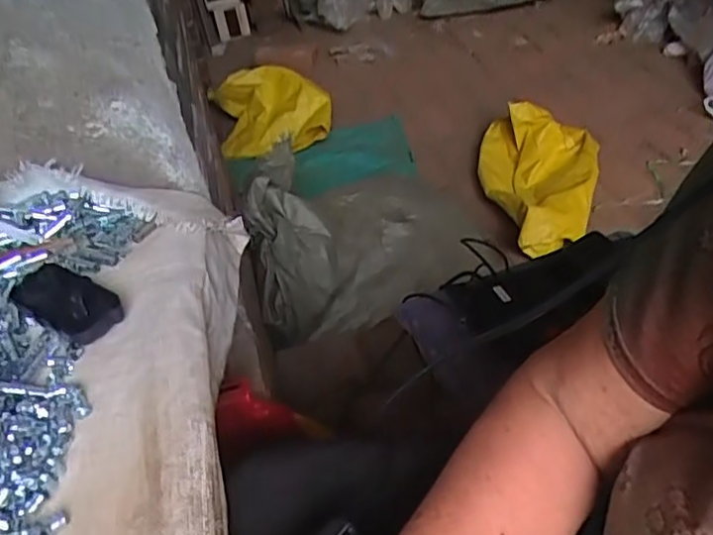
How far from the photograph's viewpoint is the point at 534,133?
160.1 cm

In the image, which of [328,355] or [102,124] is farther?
[328,355]

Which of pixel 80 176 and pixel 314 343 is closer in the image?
pixel 80 176

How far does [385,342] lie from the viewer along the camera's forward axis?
4.188ft

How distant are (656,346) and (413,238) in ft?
3.643

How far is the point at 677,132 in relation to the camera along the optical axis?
173.9cm

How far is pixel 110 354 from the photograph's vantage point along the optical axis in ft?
1.700

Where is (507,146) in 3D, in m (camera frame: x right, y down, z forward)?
(0.418, -0.336, 1.714)

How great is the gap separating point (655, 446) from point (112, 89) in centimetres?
55.3

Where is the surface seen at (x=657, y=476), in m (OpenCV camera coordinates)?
(0.149, 0.103, 0.307)

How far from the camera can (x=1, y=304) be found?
566 millimetres

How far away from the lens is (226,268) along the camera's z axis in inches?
24.89

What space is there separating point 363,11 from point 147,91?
1.947 meters

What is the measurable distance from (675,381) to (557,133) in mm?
1423

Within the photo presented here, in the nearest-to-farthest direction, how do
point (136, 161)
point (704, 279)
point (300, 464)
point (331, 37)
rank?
1. point (704, 279)
2. point (300, 464)
3. point (136, 161)
4. point (331, 37)

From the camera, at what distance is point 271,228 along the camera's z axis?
1243 mm

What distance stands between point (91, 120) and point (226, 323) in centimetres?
24.6

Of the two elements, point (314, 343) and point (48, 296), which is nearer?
point (48, 296)

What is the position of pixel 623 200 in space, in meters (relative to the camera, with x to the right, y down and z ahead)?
(0.666, -0.167, 1.543)

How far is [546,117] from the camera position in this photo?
1610 millimetres

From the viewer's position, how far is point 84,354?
1.693 feet

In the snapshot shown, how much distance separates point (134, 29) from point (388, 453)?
42.6cm

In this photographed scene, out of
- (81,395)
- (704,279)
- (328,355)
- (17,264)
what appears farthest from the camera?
(328,355)
